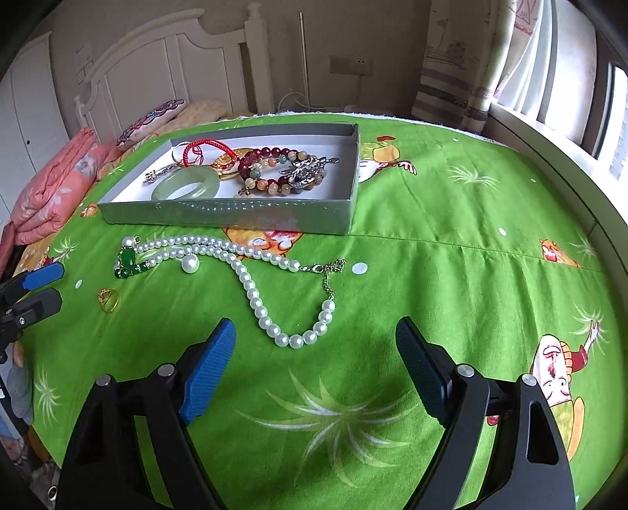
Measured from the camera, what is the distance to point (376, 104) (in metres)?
0.88

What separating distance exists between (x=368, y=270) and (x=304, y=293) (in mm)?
44

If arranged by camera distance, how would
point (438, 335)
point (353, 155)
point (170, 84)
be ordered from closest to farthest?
point (438, 335) < point (353, 155) < point (170, 84)

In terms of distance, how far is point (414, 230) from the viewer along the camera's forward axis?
0.18 m

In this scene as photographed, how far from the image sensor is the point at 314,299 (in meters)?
0.14

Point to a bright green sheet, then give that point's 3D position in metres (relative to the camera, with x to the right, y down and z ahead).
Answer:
[452, 274], at (0.093, 0.011, 0.147)

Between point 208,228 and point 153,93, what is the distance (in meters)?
1.33

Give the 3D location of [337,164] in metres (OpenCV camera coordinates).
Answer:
(0.023, -0.100, 0.244)

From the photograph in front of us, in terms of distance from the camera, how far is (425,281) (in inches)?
5.71

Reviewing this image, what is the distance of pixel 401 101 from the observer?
0.85 m

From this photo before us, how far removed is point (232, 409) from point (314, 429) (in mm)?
42

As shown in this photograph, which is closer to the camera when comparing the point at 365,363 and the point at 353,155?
the point at 365,363

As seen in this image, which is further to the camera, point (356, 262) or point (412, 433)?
point (356, 262)

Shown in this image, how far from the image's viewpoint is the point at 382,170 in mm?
235

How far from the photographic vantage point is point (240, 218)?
0.18 m

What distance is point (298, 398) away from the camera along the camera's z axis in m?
0.10

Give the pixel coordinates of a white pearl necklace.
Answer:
[251,291]

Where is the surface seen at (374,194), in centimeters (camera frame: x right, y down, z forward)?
(5.2, -5.8, 20.8)

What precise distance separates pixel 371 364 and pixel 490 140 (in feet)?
1.53
